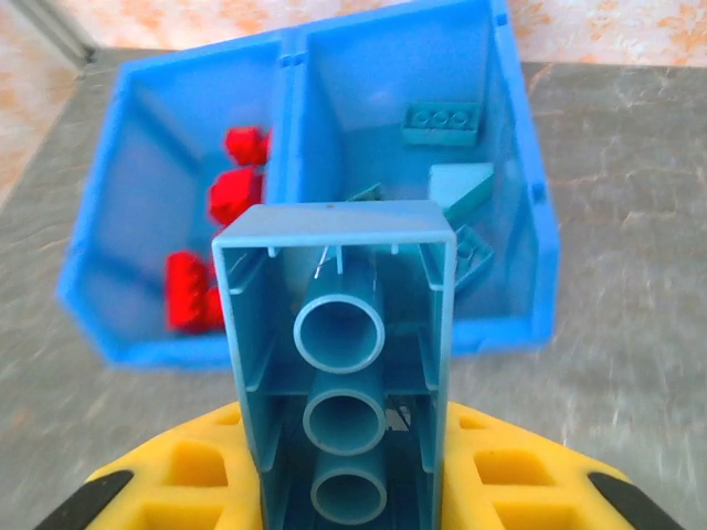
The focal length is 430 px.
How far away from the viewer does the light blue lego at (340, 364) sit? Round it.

7 cm

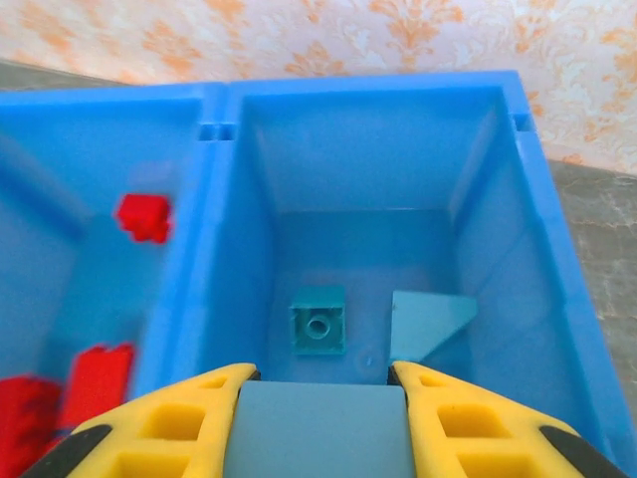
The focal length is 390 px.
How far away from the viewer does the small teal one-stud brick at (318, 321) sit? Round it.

23 cm

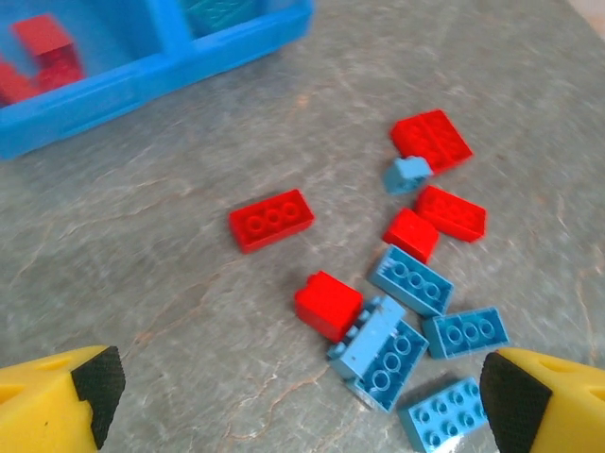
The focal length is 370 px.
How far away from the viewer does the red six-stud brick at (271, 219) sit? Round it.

31 cm

